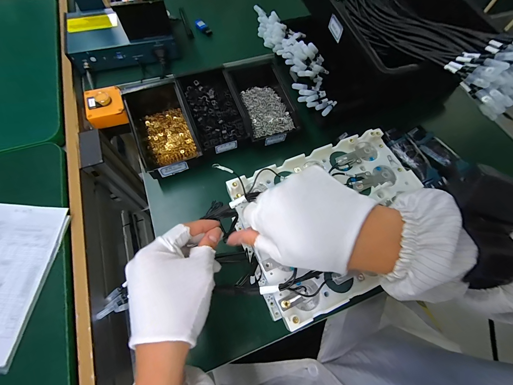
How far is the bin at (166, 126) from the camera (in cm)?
46.7
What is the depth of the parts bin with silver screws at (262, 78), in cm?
49.9
